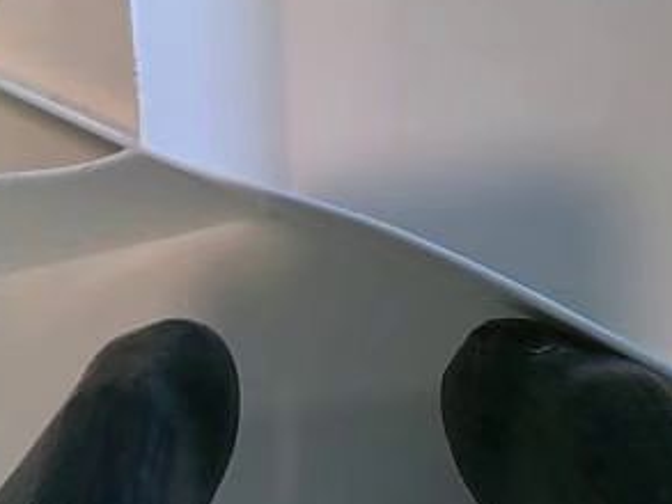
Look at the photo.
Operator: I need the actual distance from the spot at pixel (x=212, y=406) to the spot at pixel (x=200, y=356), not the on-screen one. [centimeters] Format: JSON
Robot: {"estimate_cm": 0.6}
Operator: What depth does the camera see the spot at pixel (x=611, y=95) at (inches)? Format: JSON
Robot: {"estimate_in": 4.4}
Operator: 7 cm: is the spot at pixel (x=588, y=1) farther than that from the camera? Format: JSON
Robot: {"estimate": true}
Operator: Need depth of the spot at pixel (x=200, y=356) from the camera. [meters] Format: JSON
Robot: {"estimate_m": 0.091}
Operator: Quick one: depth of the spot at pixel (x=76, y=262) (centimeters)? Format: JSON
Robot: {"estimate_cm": 14.2}
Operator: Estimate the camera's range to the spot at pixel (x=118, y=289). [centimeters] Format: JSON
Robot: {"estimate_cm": 13.6}
